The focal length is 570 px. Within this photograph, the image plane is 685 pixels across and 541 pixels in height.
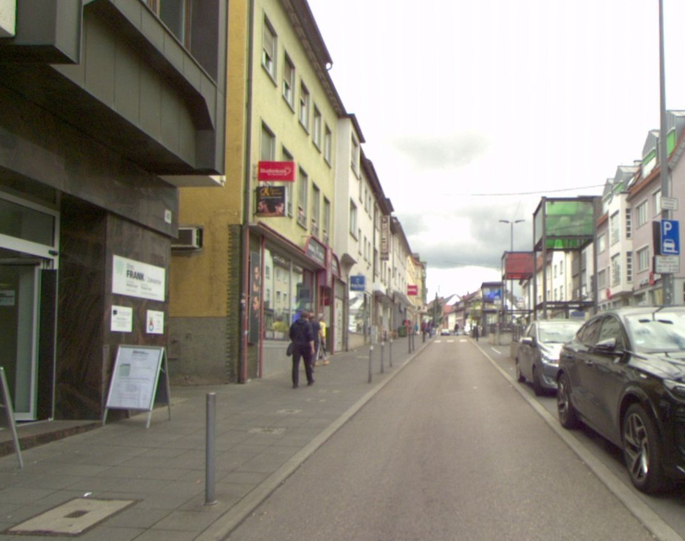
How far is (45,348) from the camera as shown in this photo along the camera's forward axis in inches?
327

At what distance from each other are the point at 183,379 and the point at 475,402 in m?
6.38

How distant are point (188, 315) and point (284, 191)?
5.06 meters

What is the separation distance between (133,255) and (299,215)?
9.19 m

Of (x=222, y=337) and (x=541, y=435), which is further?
(x=222, y=337)

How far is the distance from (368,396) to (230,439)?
4.91 m

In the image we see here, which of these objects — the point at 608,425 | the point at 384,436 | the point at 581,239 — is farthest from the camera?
the point at 581,239

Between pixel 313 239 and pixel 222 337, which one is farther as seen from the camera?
pixel 313 239

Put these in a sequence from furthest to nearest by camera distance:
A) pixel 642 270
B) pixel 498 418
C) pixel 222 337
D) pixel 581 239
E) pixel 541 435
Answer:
pixel 642 270, pixel 581 239, pixel 222 337, pixel 498 418, pixel 541 435

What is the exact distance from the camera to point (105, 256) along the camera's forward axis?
28.1 ft

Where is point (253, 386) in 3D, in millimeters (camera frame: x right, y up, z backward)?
(-1896, -2690, -13378)

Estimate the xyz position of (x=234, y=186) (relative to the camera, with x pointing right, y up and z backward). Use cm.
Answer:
(-221, 181, -1344)

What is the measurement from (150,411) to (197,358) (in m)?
4.87

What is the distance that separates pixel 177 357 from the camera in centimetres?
1313

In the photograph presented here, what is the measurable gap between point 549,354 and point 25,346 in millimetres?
8189

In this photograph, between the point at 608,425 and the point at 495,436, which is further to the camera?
the point at 495,436

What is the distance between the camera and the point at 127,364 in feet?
27.5

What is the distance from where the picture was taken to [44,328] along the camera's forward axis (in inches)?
325

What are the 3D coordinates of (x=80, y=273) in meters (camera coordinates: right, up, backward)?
(-3.39, -0.08, -8.43)

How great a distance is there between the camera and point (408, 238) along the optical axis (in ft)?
176

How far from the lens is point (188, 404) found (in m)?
10.9

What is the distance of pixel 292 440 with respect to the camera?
26.0ft

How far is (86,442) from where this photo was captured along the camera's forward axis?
782 cm
